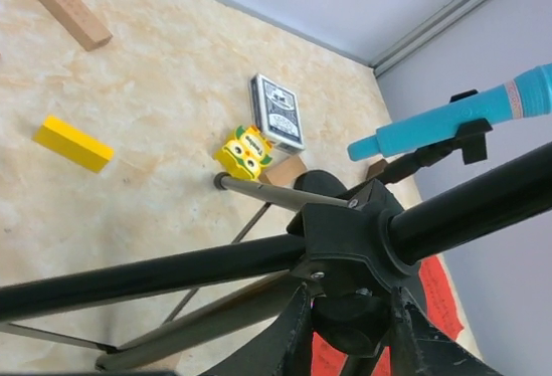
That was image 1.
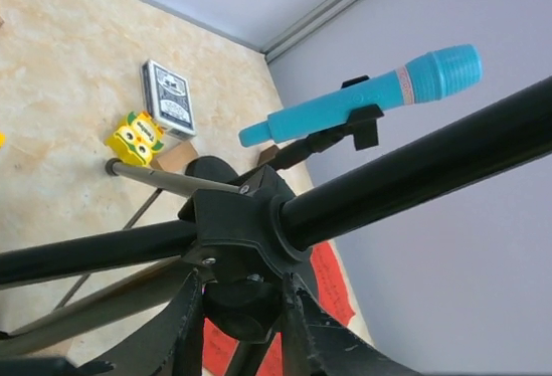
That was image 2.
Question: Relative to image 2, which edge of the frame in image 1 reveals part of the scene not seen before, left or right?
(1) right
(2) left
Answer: (2) left

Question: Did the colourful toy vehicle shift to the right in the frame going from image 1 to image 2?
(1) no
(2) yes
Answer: (1) no

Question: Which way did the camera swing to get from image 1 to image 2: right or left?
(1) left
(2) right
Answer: (2) right

